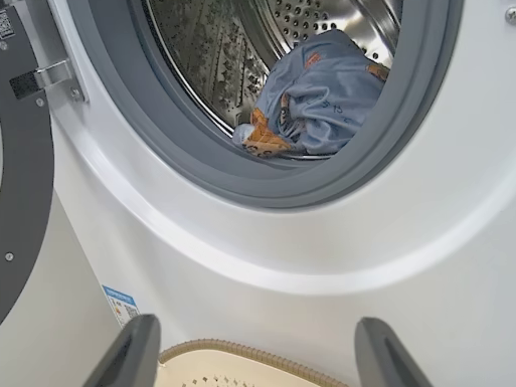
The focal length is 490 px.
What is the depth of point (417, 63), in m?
0.276
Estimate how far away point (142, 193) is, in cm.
50.5
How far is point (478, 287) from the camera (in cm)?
31.6
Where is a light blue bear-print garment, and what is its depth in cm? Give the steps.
Location: (325, 82)
Edges: (283, 153), (351, 40)
Span in the image = √((351 − 283)² + (153 − 40)²) = 132 px
True span ≈ 12.8 cm
Distance from the camera = focal length × true span / span in the image = 490 × 12.8 / 132 = 47.5 cm
